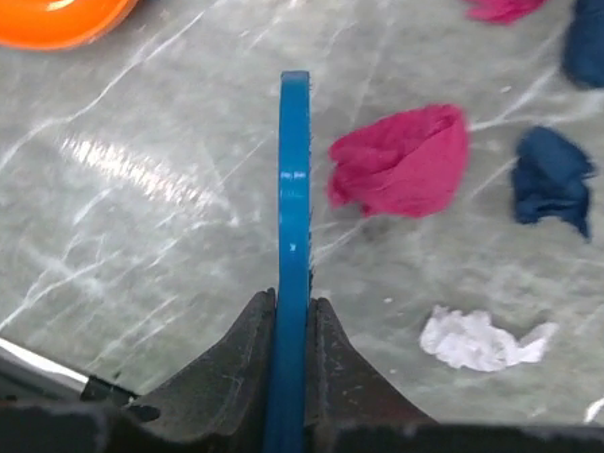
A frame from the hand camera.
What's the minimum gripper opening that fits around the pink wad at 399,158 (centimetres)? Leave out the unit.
6.3
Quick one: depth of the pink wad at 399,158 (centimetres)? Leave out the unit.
26.4
